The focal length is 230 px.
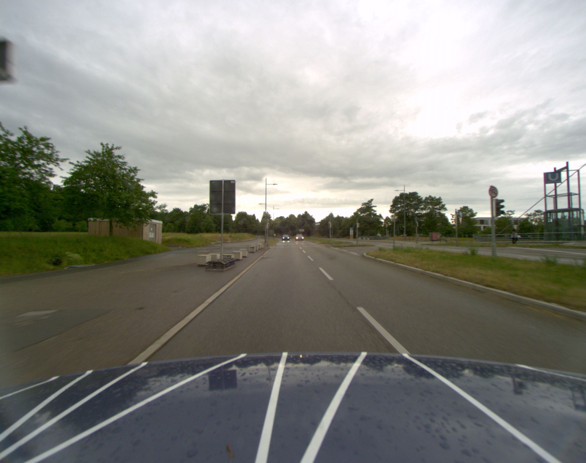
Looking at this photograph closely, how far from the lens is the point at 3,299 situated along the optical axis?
5634mm

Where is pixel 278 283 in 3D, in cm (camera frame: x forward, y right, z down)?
(782, -51, 177)

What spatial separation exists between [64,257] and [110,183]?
244 inches

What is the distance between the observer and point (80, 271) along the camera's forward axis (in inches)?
396

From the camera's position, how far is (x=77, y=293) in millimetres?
6284

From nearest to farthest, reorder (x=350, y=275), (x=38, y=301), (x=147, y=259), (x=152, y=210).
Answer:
(x=38, y=301)
(x=350, y=275)
(x=147, y=259)
(x=152, y=210)

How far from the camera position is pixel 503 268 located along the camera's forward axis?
9.93m

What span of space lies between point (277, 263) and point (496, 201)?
11.5 meters

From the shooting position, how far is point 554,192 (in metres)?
37.2

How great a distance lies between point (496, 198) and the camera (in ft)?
38.6

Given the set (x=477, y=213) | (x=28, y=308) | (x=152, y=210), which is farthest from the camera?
(x=477, y=213)

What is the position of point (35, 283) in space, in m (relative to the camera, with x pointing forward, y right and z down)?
(7.52, -8.63, 1.73)

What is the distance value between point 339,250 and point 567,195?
3674 centimetres

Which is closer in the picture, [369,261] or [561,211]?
[369,261]

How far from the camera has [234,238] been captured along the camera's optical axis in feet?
137

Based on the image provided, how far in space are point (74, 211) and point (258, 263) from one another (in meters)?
13.6

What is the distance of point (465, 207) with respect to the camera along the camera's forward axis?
230ft

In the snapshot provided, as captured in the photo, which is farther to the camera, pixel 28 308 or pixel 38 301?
pixel 38 301

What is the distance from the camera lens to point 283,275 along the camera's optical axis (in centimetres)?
978

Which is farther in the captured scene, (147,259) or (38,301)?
(147,259)

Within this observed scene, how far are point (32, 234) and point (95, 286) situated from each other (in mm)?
9688

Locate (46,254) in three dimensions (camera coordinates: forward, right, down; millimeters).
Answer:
(10417, -11391, 1076)

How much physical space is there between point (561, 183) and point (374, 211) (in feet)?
114
